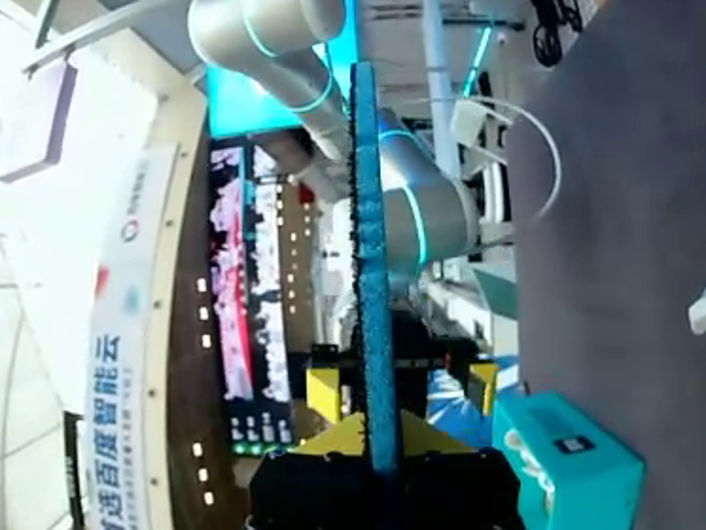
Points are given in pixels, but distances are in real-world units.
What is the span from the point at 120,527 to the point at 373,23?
7.365 meters

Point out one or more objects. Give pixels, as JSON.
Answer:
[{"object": "insole", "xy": [370, 250]}]

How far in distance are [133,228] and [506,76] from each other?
200.11 inches

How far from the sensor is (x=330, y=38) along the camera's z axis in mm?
420

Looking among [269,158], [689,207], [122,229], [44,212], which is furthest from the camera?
[269,158]

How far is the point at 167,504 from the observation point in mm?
4510

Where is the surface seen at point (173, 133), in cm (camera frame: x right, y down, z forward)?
(-269.6, -192.4, 530.3)

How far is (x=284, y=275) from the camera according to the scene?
670.7 centimetres

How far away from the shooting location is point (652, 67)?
0.333 m

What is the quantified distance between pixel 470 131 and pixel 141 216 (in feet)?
16.039

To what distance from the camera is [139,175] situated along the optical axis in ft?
17.028

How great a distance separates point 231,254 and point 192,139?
77.89 inches

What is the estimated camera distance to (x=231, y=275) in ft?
20.958

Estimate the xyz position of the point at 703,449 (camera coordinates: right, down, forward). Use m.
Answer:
(0.366, 0.201, 0.267)

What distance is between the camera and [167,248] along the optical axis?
5.126m

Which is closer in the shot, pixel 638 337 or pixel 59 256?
pixel 638 337

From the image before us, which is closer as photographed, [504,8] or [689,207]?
[689,207]

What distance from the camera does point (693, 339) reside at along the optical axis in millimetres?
311
